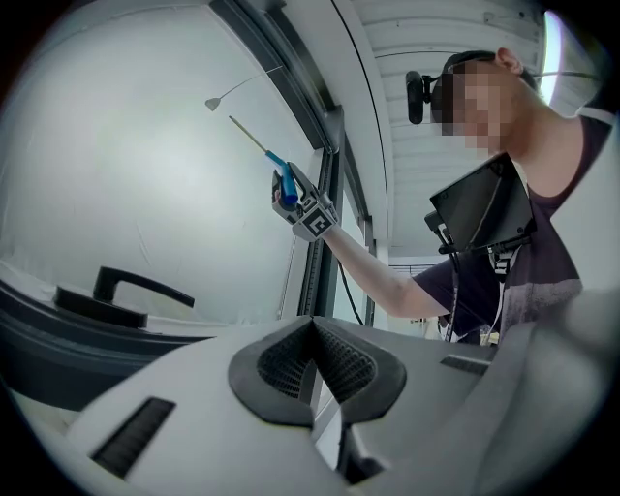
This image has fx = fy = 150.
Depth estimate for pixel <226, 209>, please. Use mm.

~277 mm.

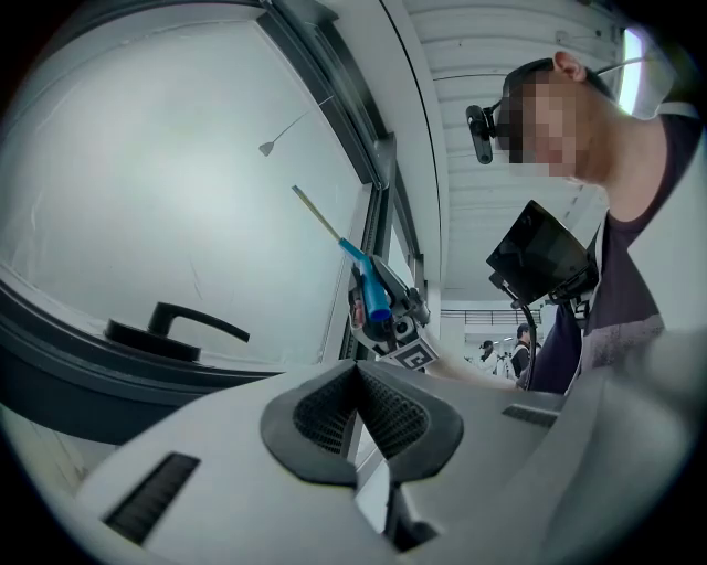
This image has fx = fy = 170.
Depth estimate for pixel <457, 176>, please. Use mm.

~1385 mm.

